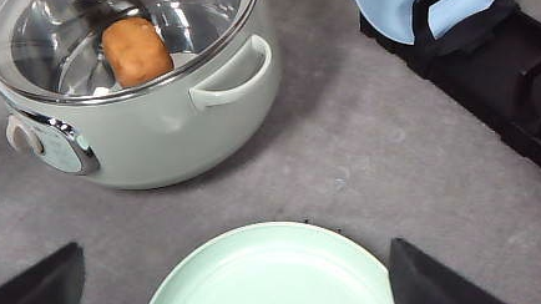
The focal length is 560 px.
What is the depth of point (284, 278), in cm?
42.8
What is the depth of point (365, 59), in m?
0.56
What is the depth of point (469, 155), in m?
0.47
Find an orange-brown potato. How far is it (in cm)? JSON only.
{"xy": [135, 51], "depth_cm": 48.8}
